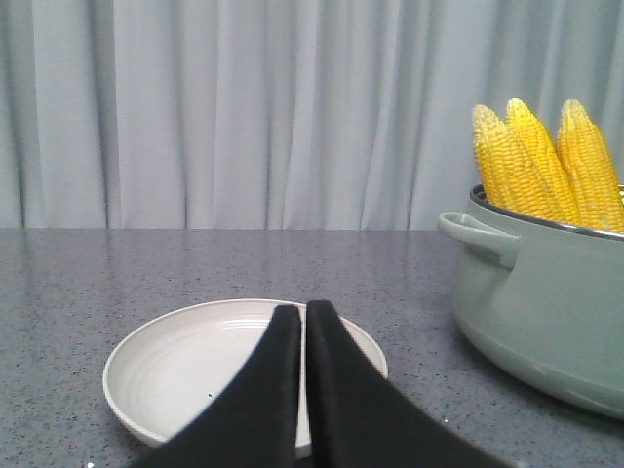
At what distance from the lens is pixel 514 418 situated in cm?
33.9

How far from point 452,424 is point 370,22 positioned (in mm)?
593

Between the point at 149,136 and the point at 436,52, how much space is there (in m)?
0.46

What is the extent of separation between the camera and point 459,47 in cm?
75.6

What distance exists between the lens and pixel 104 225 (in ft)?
2.50

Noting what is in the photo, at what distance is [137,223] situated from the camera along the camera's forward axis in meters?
0.77

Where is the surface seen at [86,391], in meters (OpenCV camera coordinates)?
(-0.157, 0.130, 0.350)

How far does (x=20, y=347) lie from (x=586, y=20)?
0.90 metres

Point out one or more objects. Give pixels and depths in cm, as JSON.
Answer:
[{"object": "cobs", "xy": [546, 161], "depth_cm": 45.0}, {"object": "white plate", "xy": [186, 362], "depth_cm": 37.5}]

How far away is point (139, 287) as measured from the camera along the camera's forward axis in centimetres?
53.9

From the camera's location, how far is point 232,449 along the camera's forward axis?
0.06m

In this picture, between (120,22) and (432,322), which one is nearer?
(432,322)

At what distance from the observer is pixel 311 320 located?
105 millimetres

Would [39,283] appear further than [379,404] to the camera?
Yes

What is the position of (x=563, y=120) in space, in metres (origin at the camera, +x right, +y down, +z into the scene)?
(0.259, -0.092, 0.488)

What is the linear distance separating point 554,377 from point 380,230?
19.24 inches

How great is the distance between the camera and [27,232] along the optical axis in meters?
0.73

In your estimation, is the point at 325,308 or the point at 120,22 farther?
the point at 120,22
